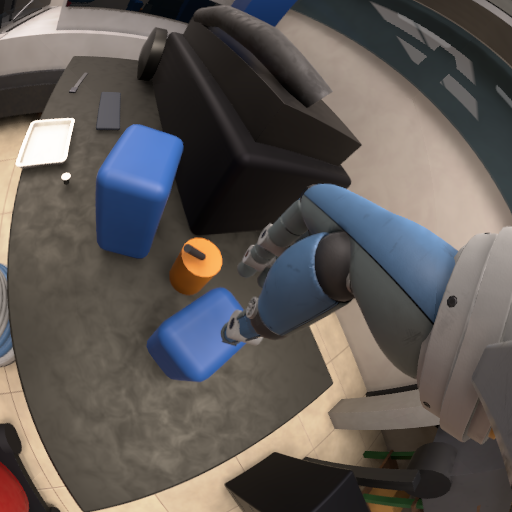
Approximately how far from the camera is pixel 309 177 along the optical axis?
663 mm

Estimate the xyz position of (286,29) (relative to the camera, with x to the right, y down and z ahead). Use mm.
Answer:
(409, -3038, 2025)

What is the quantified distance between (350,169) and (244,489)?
259.0 centimetres

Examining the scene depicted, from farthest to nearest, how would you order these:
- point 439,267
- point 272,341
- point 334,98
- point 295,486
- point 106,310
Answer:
point 334,98, point 295,486, point 272,341, point 106,310, point 439,267

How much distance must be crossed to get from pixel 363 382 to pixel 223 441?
2149mm

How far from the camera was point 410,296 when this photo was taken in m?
0.068

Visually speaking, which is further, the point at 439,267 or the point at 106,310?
the point at 106,310

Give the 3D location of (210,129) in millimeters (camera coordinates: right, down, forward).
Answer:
(-125, -349, 565)

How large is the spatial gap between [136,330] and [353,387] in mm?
2214

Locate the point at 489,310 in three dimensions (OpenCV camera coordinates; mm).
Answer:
(63, 15, 39)

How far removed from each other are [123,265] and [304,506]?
1.280 m

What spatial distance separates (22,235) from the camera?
41.5 centimetres

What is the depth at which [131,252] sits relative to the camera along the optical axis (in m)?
0.555

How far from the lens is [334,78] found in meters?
1.794

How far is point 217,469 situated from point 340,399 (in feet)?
4.209

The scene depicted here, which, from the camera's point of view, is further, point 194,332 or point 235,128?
point 235,128

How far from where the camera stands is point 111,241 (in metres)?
0.506

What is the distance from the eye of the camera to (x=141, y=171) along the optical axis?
38.6 centimetres

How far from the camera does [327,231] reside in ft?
0.434

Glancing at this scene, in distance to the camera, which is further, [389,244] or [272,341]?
[272,341]

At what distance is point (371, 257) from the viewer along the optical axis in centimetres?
9.0

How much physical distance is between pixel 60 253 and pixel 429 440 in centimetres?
315.2

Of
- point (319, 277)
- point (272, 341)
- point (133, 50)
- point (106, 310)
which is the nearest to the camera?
point (319, 277)
